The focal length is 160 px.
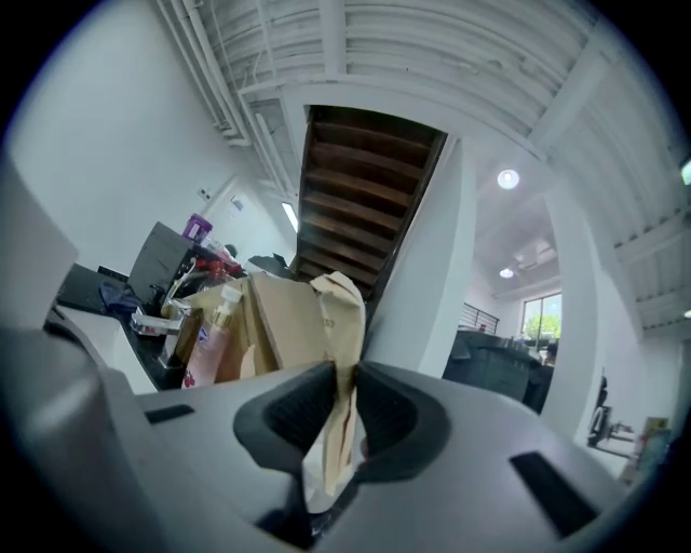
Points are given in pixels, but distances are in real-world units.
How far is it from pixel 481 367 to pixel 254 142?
2922mm

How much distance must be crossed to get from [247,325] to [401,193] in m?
1.70

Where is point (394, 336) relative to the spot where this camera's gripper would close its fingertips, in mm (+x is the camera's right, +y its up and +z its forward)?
(286, -290, 802)

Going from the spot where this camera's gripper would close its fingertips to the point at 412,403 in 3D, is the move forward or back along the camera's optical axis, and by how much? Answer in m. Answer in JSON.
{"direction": "back", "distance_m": 0.051}

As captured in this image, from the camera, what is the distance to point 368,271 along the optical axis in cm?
211.3

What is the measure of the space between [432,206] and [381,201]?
0.52 m

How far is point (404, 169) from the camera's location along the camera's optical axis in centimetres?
130.8

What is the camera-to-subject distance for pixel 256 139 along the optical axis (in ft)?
4.96

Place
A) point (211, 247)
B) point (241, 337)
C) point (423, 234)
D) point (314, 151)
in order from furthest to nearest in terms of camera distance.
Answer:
point (314, 151)
point (423, 234)
point (211, 247)
point (241, 337)

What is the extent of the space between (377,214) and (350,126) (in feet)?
2.98

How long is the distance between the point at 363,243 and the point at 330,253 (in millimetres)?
482

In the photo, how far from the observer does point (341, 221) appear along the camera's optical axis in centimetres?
188.4

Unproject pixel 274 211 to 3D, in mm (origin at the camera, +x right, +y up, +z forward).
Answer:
(-1467, 1361, 3014)

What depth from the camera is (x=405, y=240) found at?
6.576 ft

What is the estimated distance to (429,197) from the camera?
153.1 centimetres

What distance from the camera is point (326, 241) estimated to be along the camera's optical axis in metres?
2.05

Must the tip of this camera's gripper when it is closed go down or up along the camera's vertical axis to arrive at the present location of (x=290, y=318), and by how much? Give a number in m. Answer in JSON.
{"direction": "down", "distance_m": 0.041}

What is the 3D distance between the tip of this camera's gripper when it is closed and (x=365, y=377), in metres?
0.03

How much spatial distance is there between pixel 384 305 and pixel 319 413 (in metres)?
1.79

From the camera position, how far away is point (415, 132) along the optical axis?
1.07 m

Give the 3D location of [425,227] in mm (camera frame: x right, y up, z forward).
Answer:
(651, 420, 1238)

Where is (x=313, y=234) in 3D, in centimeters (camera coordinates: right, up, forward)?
(-44.1, 57.1, 208.4)

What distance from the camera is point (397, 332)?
880 mm

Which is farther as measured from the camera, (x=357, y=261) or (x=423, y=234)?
(x=357, y=261)

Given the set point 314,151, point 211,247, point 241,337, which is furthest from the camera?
point 314,151

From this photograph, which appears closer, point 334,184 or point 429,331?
point 429,331

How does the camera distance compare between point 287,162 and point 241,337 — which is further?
point 287,162
